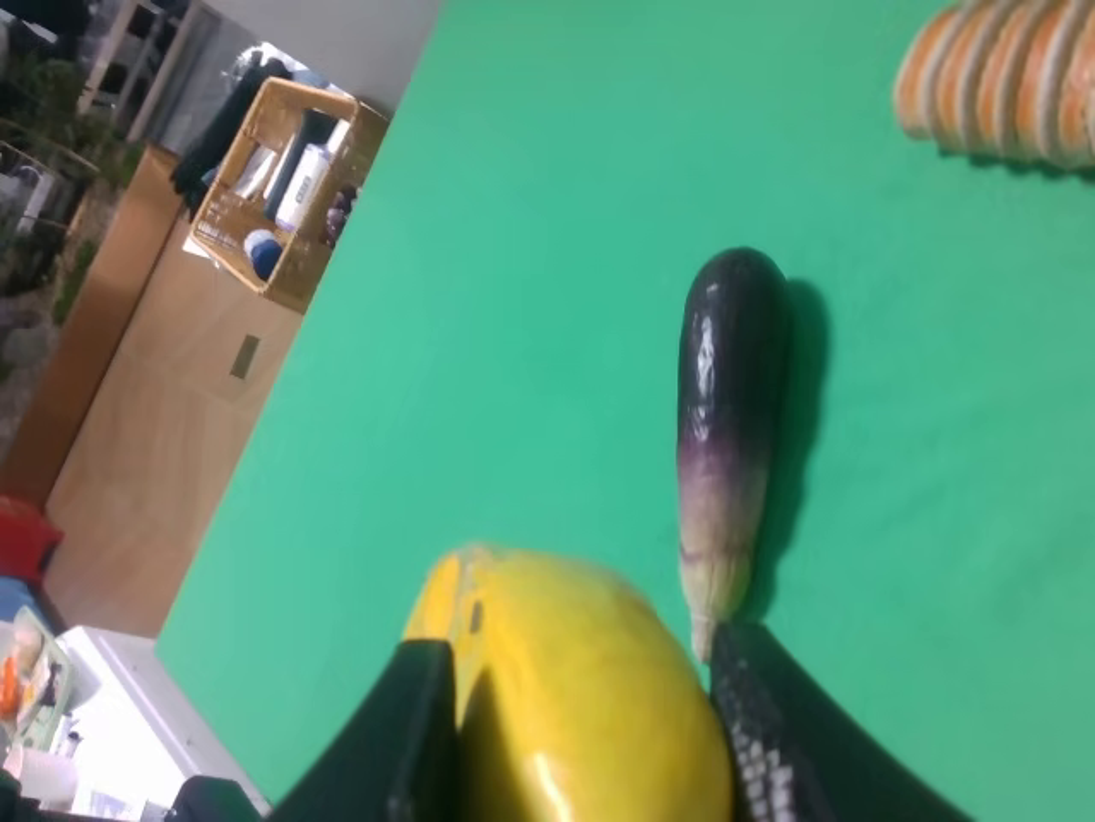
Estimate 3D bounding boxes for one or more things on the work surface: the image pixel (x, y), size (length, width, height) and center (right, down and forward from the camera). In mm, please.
- dark purple eggplant: [734, 334]; [156, 31, 42]; [71, 14, 407] mm

